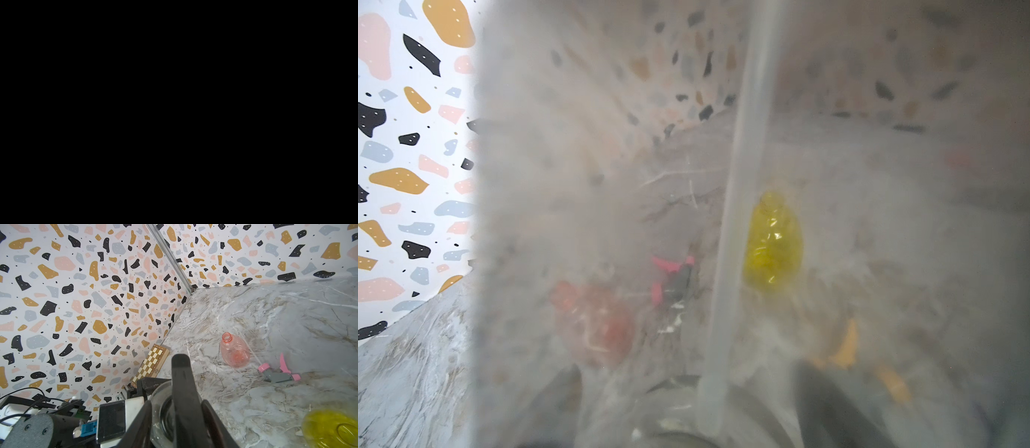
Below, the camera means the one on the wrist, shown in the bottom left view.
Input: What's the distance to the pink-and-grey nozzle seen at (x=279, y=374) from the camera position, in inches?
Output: 14
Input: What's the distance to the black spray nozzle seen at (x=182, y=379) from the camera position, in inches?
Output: 3
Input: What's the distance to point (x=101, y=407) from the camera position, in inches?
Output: 6
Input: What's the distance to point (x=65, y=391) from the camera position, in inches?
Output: 22
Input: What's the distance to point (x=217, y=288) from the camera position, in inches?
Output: 29
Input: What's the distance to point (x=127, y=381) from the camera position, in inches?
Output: 29
